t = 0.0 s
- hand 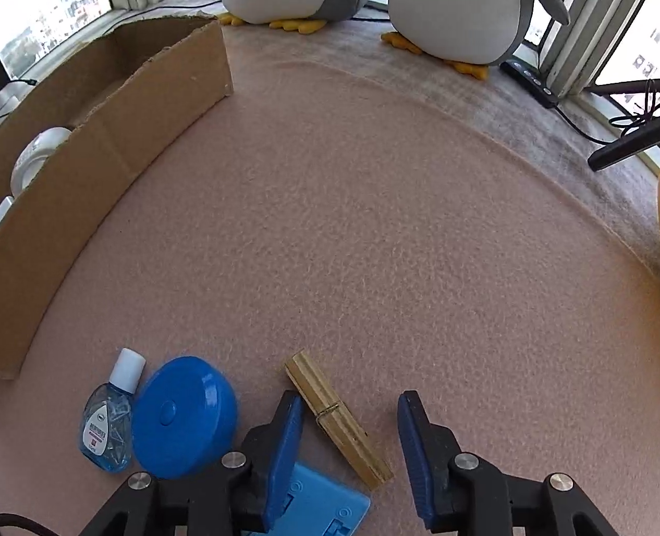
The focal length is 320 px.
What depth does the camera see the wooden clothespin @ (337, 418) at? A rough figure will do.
approx. 4 in

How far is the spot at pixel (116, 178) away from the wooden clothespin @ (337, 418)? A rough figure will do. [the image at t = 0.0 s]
approx. 7 in

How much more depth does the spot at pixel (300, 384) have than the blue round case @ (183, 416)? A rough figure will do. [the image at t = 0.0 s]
approx. 1 in

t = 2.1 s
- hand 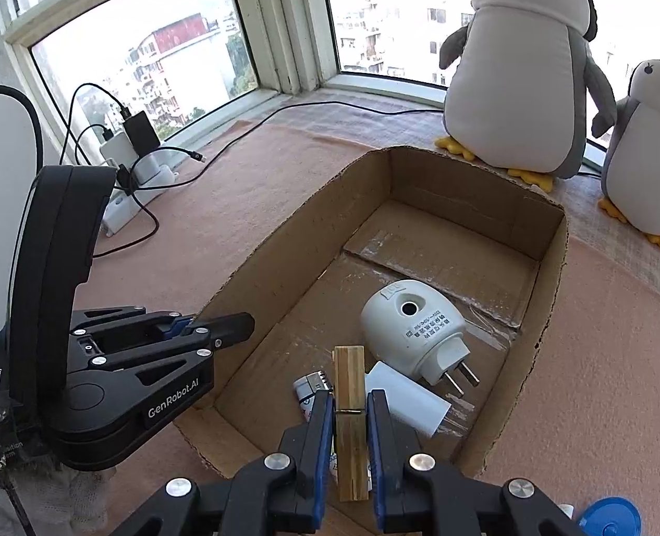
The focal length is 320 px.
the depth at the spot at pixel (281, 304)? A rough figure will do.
approx. 9 in

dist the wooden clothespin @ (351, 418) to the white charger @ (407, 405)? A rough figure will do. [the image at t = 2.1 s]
approx. 2 in

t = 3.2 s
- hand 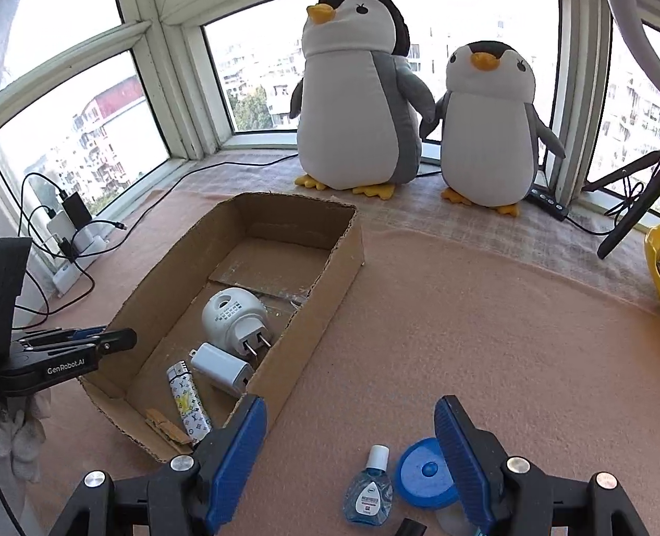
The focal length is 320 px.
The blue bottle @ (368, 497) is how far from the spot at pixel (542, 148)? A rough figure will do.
approx. 19 in

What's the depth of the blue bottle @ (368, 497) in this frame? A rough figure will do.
approx. 6 in

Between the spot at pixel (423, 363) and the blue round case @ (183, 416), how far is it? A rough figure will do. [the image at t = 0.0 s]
approx. 4 in

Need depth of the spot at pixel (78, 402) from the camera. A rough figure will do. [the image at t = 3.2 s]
approx. 10 in

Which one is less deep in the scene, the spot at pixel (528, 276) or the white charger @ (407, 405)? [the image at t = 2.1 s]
the white charger @ (407, 405)

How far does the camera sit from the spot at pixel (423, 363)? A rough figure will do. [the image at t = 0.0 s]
approx. 5 in

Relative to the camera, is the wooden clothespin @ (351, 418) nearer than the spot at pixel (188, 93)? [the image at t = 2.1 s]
yes

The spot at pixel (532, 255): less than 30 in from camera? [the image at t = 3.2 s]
yes

